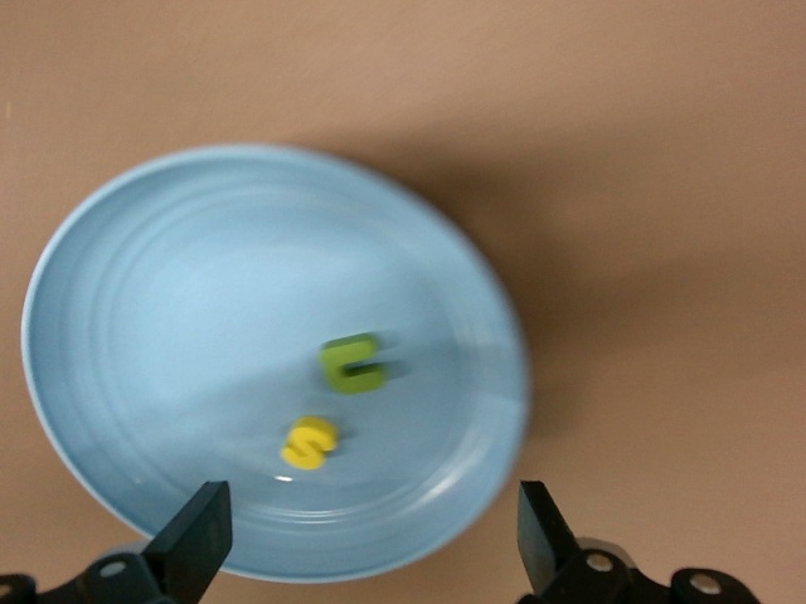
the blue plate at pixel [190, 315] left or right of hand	Left.
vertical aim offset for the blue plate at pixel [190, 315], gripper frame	5.6 cm up.
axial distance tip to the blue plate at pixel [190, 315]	4.2 cm.
